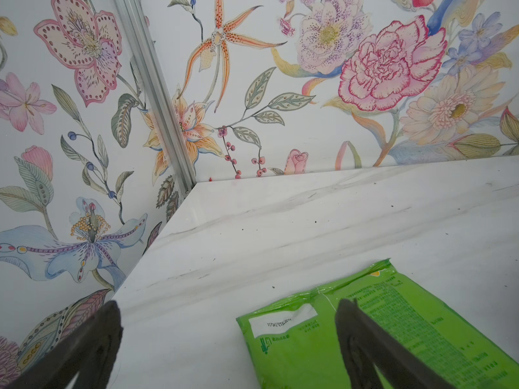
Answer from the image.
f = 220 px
the depth at the green chips bag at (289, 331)? Round it. Use a full sentence.
=> In this image, the depth of the green chips bag is roughly 20cm.
left or right of the gripper, the green chips bag? Use a full sentence.
=> Relative to the end effector, the green chips bag falls on the right.
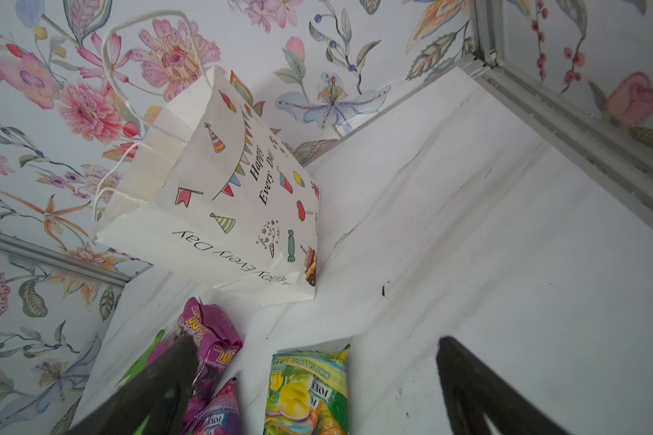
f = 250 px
the depth at the green chips bag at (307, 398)? Round it. Use a full sentence.
=> In this image, the depth of the green chips bag is roughly 29cm.
left or right of the gripper, the green chips bag? Use a full sentence.
=> Relative to the end effector, the green chips bag falls on the left.
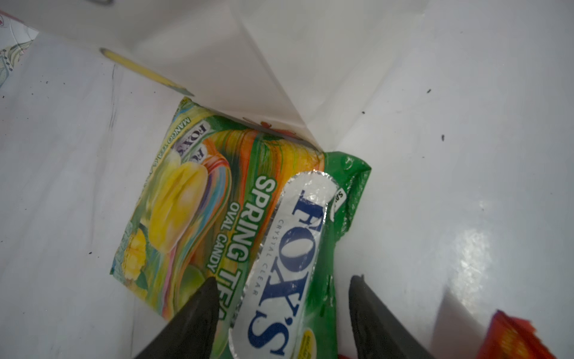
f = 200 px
the depth at the orange-edged packet? Round it. Use a full sentence.
=> In this image, the depth of the orange-edged packet is roughly 7cm.
left or right of the gripper, the orange-edged packet? Use a full sentence.
=> Relative to the end effector, the orange-edged packet falls on the right.
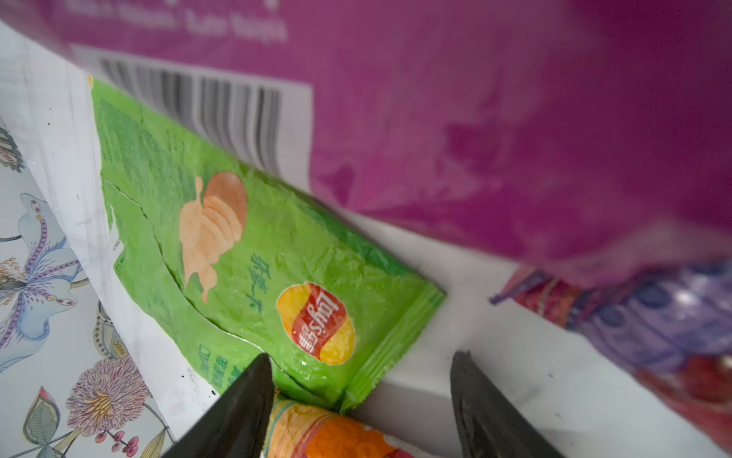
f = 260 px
the depth at the green chips bag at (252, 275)? Round it. Use a full sentence.
=> In this image, the depth of the green chips bag is roughly 11cm.
left or right of the gripper, the green chips bag? Use a full sentence.
=> Relative to the end effector, the green chips bag falls on the left.
